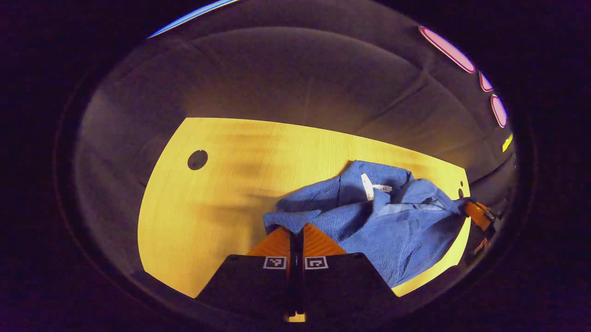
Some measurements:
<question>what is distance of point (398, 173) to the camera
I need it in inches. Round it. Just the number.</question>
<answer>10</answer>
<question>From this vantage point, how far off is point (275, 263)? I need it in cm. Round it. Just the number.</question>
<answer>7</answer>
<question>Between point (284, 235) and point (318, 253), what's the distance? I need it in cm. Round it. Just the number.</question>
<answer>4</answer>
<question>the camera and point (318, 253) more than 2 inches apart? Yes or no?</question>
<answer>Yes.</answer>
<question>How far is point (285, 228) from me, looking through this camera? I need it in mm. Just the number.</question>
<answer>121</answer>
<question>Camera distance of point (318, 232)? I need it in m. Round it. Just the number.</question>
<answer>0.11</answer>
